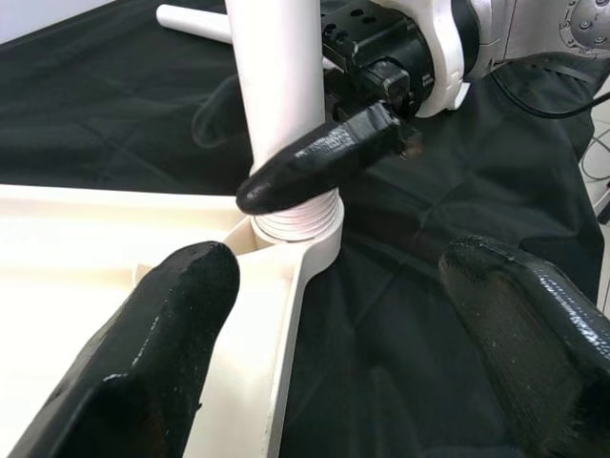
The camera is separated from the spot at pixel [570, 21] by 18.5 cm.
The camera is separated from the spot at pixel [338, 209] by 22.2 cm.
The camera is separated from the spot at pixel [96, 32] by 42.9 cm.
The camera is separated from the spot at pixel [392, 71] by 16.2 cm.
The camera is separated from the spot at pixel [519, 328] by 6.9 cm.
The camera is separated from the spot at pixel [560, 341] by 6.1 cm.
The distance between the lens and the spot at pixel [299, 352] is 21.8 cm.
The direct distance between the spot at pixel [560, 341] and the spot at pixel [570, 21] works out to 19.2 cm.
